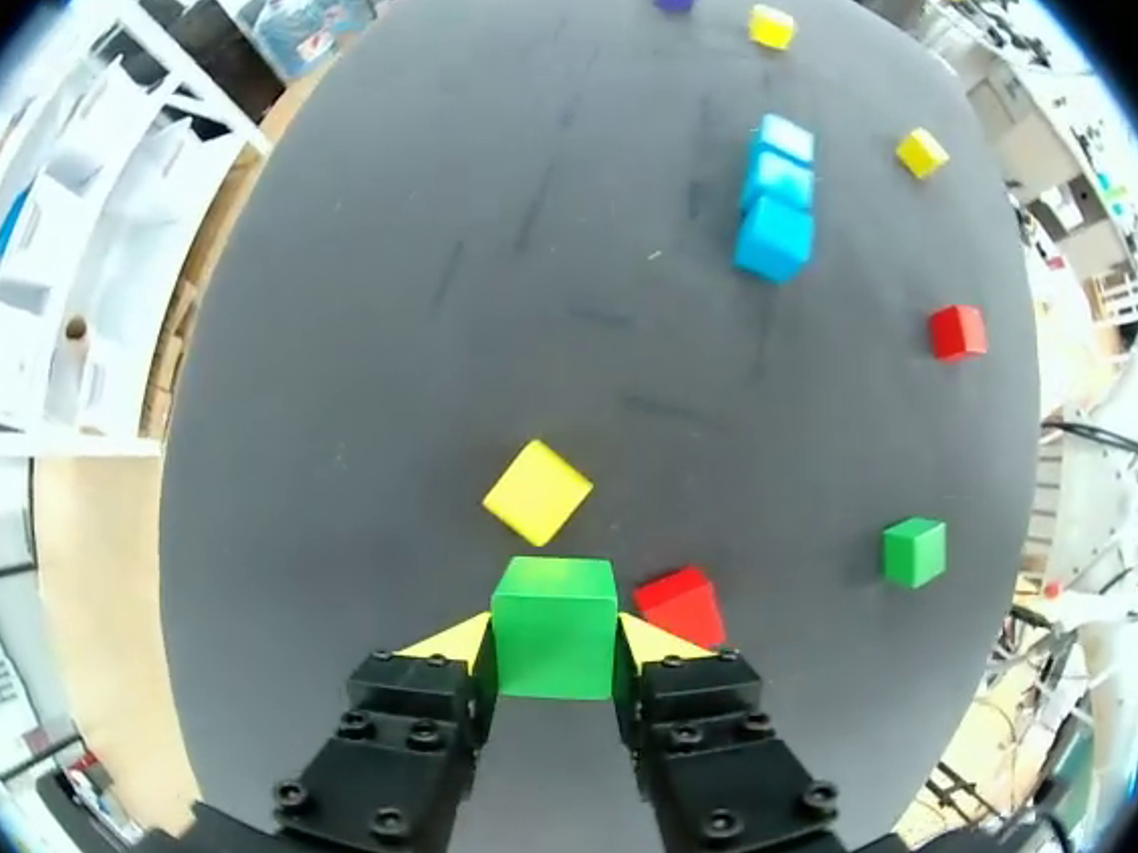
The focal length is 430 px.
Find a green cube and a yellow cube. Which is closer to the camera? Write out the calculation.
Green cube: pixel (555, 605), depth ≈ 9.8 cm
Yellow cube: pixel (537, 495), depth ≈ 16.7 cm
Comparison: 9.8 < 16.7
Closer: green cube
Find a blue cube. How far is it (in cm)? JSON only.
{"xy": [773, 242], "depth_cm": 16.3}
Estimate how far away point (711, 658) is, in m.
0.07
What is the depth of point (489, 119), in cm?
19.6
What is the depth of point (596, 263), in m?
0.19
